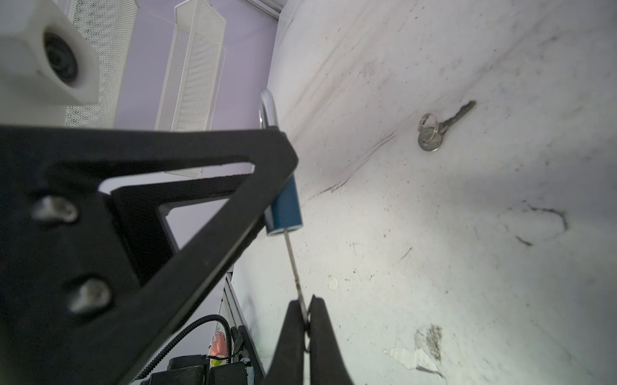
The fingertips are 98 millimetres off the table.
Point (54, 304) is 170 millimetres above the table.
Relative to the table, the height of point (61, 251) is 172 millimetres.
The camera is 152 millimetres above the table.
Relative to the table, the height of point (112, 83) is 300 millimetres.
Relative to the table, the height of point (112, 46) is 308 millimetres.
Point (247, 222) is 133 millimetres above the table.
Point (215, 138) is 145 millimetres above the table.
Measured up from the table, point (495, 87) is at 0 millimetres.
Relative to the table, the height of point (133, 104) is 278 millimetres.
